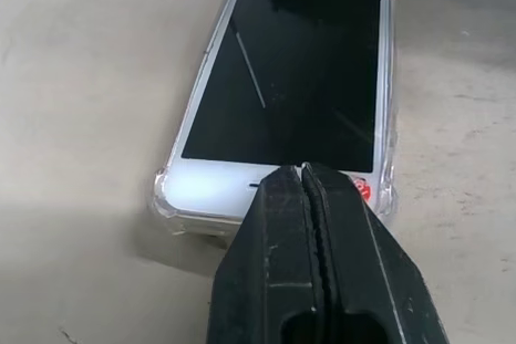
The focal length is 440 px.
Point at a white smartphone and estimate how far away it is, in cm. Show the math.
Pixel: (287, 79)
Endpoints: (190, 95), (393, 91)
Size in pixels = √((393 − 190)² + (95 − 91)²) = 203 px
Real size ≈ 6.2 cm
Depth = focal length × real size ÷ size in pixels = 440 × 6.2 ÷ 203 = 13.4 cm
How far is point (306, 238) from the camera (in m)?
0.068
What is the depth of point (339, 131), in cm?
12.3
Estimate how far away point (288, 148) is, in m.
0.118
